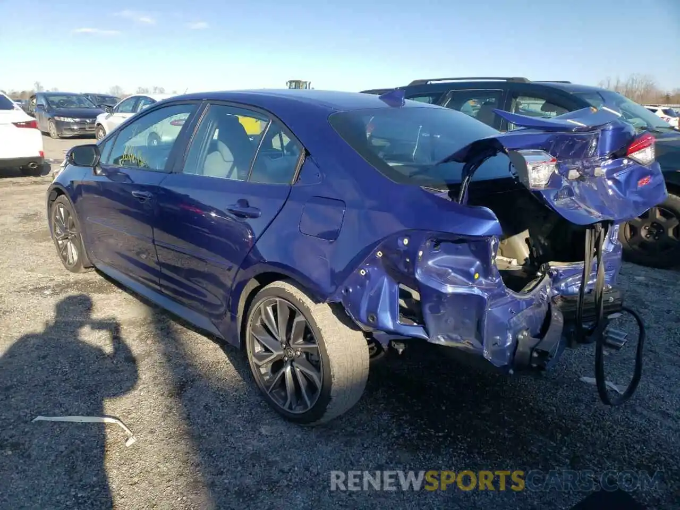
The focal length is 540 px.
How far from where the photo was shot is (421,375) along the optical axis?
10.6 ft

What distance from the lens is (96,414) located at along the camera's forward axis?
2.83m

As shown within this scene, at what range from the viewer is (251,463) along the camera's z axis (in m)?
2.48

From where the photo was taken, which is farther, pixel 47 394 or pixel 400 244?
pixel 47 394

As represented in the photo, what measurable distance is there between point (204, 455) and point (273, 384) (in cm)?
51

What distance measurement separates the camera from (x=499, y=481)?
238 cm

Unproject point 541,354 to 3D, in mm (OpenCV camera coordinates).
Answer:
(863, 425, 2305)

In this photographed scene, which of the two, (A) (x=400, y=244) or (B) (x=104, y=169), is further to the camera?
(B) (x=104, y=169)

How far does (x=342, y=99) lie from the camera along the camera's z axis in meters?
3.11

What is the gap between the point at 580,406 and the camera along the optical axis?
2.94m

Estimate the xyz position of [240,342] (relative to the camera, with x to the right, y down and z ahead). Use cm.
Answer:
(-57, 50, 307)

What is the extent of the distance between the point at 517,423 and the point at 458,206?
1.33 meters

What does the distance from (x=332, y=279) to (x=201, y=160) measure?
136cm

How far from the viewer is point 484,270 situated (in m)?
2.17

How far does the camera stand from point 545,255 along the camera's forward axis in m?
2.98

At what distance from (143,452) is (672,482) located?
2.41 meters

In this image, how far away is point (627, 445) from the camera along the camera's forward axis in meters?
2.62

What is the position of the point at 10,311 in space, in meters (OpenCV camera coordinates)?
(-2.52, 0.43, 4.12)

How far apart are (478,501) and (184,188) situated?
228 centimetres

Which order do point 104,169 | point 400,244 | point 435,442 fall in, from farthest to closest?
point 104,169 → point 435,442 → point 400,244

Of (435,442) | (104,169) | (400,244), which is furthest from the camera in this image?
(104,169)

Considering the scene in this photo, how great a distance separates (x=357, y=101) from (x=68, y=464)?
2365 millimetres
